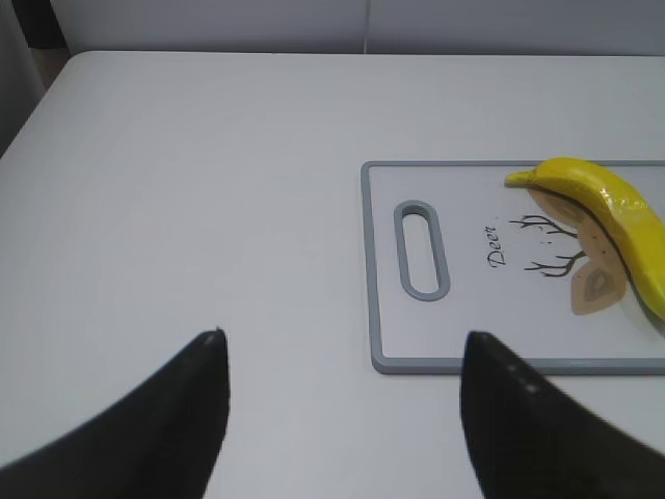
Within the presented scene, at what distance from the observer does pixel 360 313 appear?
40.9 cm

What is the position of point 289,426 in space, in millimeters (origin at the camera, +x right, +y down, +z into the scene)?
(-31, 131, 350)

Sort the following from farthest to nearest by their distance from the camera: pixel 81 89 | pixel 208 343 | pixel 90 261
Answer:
pixel 81 89 → pixel 90 261 → pixel 208 343

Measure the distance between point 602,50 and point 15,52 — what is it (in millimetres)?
761

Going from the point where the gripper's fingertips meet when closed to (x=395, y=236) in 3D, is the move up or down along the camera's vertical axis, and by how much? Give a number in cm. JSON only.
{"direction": "up", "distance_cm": 3.1}

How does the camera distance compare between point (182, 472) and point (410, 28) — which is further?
point (410, 28)

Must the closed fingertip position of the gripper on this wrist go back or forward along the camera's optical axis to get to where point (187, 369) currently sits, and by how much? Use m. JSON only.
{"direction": "back", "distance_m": 0.024}

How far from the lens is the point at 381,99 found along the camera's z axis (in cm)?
60.5

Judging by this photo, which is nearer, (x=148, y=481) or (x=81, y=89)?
(x=148, y=481)

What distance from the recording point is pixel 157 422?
0.262 feet

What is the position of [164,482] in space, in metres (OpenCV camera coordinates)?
(-0.027, 0.039, 0.082)

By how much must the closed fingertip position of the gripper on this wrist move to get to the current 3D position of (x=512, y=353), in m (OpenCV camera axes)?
(0.034, -0.008, -0.015)

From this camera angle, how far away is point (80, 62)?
677 mm

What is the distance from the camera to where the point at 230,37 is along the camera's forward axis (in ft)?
2.25

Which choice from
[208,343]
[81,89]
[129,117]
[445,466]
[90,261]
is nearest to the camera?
[208,343]

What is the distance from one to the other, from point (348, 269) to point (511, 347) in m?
0.14

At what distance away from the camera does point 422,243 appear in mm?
455

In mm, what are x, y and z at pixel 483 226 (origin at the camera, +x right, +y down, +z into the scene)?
(136, -8, 465)

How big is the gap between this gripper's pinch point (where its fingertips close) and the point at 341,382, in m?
0.26

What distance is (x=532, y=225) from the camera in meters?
0.46

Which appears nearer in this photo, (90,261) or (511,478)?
(511,478)

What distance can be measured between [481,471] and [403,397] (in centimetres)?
26.5

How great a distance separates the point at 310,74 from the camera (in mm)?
645

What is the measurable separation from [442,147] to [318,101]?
16.1 centimetres

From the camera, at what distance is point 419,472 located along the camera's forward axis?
0.33 m

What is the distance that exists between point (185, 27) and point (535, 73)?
453 mm

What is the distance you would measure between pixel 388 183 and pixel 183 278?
0.21 metres
